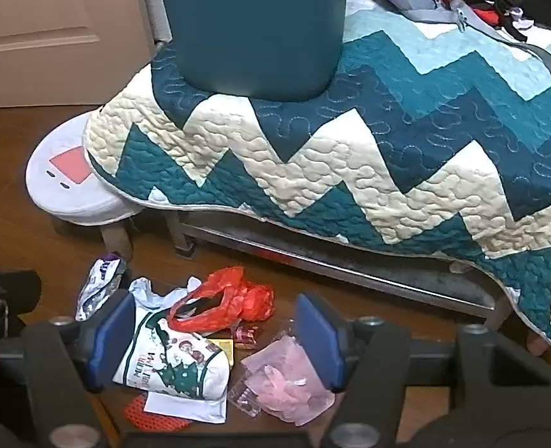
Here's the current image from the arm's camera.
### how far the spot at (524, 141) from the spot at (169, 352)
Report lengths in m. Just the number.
0.569

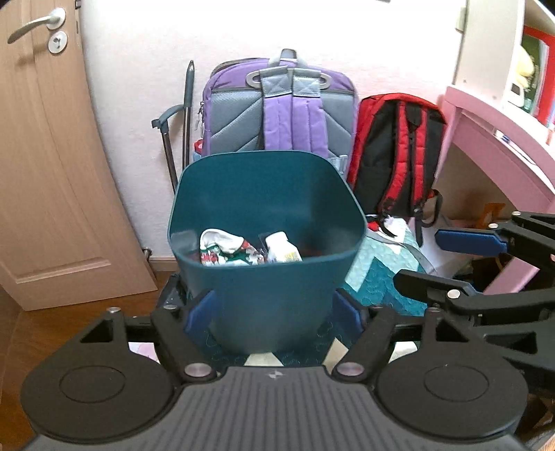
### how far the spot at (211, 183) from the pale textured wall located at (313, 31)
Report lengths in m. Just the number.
0.443

